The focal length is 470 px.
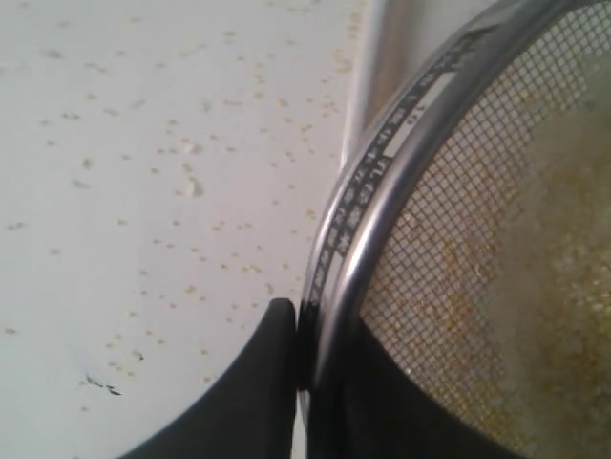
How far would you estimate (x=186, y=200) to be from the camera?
0.17m

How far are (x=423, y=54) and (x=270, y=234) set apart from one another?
0.293ft

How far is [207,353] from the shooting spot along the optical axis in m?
0.18

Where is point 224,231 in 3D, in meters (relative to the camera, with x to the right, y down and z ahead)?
(-0.030, 0.009, 0.178)

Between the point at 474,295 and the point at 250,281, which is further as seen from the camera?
the point at 250,281

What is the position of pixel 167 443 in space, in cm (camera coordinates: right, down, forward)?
(-1.8, 3.1, 6.2)

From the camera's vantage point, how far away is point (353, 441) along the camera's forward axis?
0.06 m

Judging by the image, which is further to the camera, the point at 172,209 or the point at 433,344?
the point at 172,209

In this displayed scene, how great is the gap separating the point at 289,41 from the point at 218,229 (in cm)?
7.4

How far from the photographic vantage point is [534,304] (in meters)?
0.14

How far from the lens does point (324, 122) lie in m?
0.18

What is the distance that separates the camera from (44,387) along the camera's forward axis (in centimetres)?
17.3

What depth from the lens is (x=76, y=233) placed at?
168 mm

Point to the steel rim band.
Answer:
(382, 191)

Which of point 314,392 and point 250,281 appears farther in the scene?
point 250,281

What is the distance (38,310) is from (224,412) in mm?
129

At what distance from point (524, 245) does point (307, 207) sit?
7.8 cm

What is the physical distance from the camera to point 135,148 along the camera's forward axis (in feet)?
0.55
